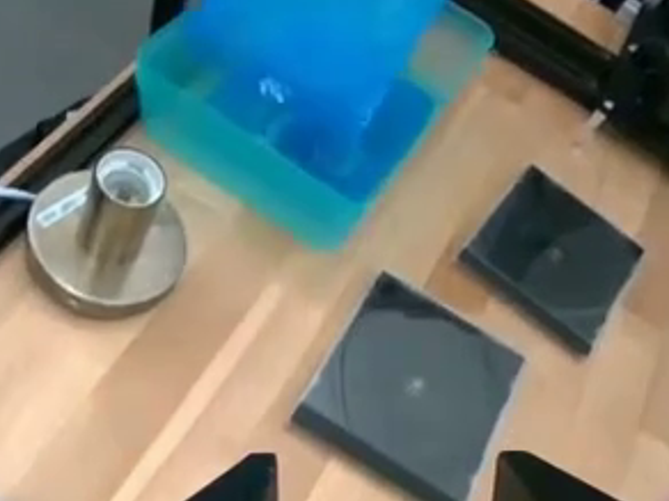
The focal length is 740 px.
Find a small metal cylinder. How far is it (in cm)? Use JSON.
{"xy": [127, 177], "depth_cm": 42.0}
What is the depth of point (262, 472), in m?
0.099
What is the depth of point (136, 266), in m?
0.460
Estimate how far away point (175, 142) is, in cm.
52.3
